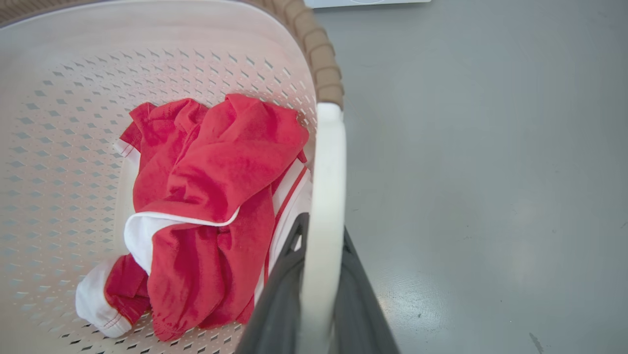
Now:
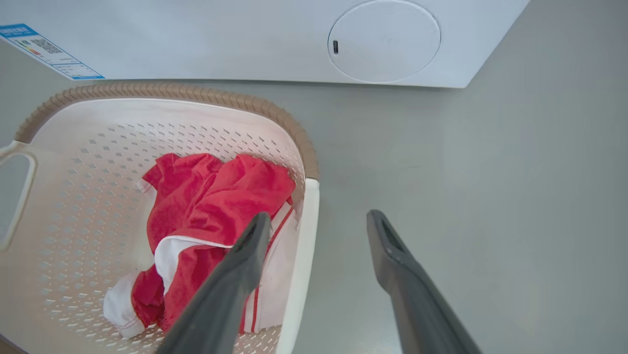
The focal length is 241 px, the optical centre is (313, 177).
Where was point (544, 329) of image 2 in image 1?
[489, 151]
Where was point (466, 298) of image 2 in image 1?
[436, 138]
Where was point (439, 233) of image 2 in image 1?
[418, 101]
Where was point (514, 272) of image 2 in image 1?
[468, 119]
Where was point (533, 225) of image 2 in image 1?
[480, 88]
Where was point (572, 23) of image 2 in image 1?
out of view
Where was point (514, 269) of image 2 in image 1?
[468, 117]
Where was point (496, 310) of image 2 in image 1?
[456, 143]
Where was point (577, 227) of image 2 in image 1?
[511, 86]
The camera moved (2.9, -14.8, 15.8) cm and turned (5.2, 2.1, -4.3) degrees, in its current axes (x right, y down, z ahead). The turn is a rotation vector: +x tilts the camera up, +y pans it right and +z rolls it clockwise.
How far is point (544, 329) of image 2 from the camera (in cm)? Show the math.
In image 1: (489, 151)
Lens distortion: too large to triangulate
Estimated depth ~ 24.5 cm
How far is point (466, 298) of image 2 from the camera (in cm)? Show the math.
In image 1: (436, 138)
Lens distortion: small
Without the rotation = (436, 138) rotated by (-5.2, -2.1, 4.3) degrees = (426, 169)
Disparity in y = 169 - 298 = -129 px
Pixels from centre = 169 - 177 = -8 px
Depth = (focal length * move down - pixels from centre * move ahead) / disparity = (241 * (-14.8) - (-8) * 15.8) / (-129) = (-3566.8 - (-126.4)) / (-129) = -3440.4 / (-129) = 26.7 cm
